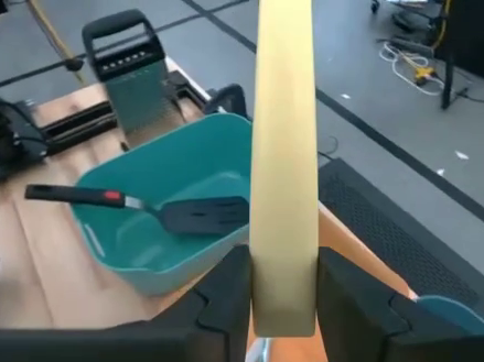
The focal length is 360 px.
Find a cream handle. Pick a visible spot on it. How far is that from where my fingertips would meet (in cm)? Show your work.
Where the fingertips would meet: at (289, 261), depth ~ 10.9 cm
Cream handle: at (283, 242), depth ~ 10.2 cm
Ahead = object depth - fingertip depth = 10.2 - 10.9 = -0.7 cm
Right of the fingertips ~ -0.2 cm
Down from the fingertips ~ -0.7 cm
Straight-line distance = sqrt(ahead**2 + right**2 + down**2) = sqrt((-0.7)**2 + (-0.2)**2 + (-0.7)**2) = 1.0 cm
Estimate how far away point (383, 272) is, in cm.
45.9
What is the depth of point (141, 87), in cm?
58.4
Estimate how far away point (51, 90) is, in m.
2.378
